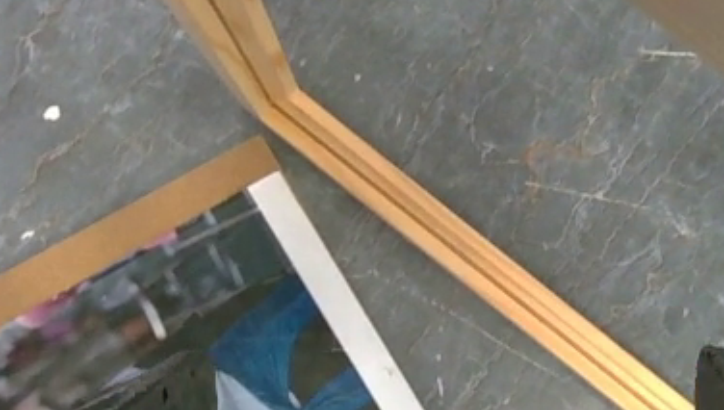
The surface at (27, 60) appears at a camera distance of 0.393 m.
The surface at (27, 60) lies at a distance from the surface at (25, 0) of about 0.028 m.
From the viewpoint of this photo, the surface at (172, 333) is 0.368 m away.
